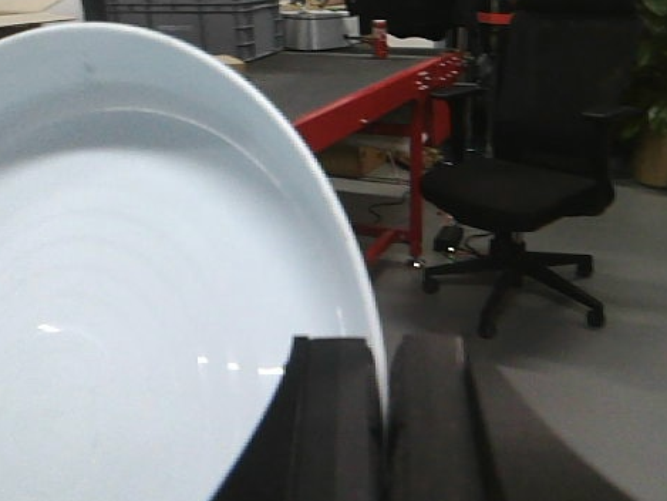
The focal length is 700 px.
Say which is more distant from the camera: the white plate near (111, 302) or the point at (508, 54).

The point at (508, 54)

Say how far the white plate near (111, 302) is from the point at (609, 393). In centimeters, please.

189.8cm

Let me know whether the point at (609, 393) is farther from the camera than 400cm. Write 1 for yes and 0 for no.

0

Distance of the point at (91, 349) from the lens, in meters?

0.178m

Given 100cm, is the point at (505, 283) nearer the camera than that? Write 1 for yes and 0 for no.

0

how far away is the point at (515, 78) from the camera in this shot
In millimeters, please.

2259mm

